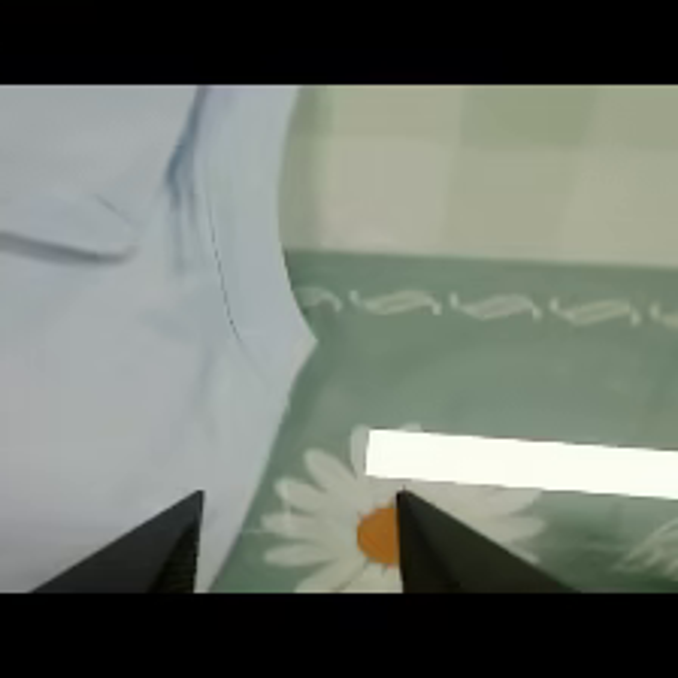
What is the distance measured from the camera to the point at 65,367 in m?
0.281

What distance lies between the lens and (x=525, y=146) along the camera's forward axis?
233 mm

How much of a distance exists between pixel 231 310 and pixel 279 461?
74 millimetres

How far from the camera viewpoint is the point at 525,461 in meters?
0.300

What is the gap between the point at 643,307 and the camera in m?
0.264

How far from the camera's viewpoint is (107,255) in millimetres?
254

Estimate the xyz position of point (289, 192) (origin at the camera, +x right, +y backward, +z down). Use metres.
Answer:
(-0.002, -0.241, -0.064)

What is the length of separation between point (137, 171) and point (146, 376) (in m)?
0.083

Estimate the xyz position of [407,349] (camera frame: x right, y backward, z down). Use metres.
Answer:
(0.044, -0.273, -0.011)

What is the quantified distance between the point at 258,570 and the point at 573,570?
14.8cm

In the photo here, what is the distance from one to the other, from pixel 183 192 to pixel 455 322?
11.3cm

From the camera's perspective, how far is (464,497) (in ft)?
1.013

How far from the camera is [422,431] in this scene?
0.293m

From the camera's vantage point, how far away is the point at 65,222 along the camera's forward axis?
0.248m

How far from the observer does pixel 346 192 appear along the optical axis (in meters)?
0.241

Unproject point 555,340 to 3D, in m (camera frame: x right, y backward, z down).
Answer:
(0.102, -0.271, -0.014)

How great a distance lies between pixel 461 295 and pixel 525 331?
1.21 inches

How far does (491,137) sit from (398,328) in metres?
0.076
